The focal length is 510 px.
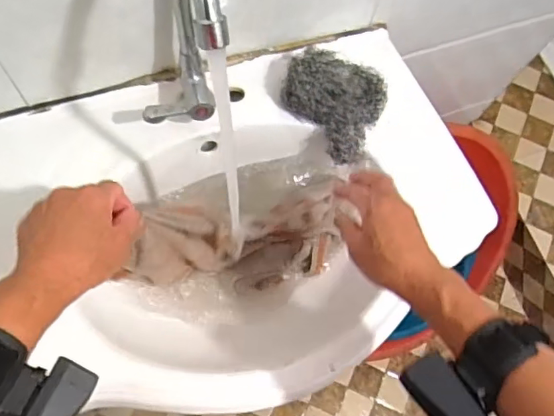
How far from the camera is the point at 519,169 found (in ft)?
4.117

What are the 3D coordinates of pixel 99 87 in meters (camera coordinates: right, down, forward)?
(-0.216, -0.147, 0.623)

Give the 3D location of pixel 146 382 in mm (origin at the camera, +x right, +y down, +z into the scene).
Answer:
(-126, 168, 495)

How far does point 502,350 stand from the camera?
1.176 ft

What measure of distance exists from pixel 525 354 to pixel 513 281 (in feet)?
3.545

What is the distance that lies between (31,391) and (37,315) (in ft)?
0.151

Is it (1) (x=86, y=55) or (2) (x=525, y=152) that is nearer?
(1) (x=86, y=55)

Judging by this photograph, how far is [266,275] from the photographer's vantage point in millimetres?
660

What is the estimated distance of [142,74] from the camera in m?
0.632

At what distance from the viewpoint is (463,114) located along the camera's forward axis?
1281mm

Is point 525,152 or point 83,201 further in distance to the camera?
point 525,152

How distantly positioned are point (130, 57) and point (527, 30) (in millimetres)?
937

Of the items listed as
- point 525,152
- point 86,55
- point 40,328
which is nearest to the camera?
point 40,328

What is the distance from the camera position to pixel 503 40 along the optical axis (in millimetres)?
1200

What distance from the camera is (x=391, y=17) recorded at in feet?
5.633

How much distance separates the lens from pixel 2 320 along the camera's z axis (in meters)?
0.312

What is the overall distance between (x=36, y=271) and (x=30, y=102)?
328 mm

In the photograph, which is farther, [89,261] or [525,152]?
[525,152]

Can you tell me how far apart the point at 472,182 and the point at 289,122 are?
0.787ft

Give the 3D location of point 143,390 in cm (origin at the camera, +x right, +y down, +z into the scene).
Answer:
(-12.8, 17.5, 49.2)

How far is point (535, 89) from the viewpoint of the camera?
1358 mm

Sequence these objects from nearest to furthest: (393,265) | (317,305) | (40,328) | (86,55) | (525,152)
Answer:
(40,328) → (393,265) → (86,55) → (317,305) → (525,152)

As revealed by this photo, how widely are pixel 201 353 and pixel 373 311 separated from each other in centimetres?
20.1
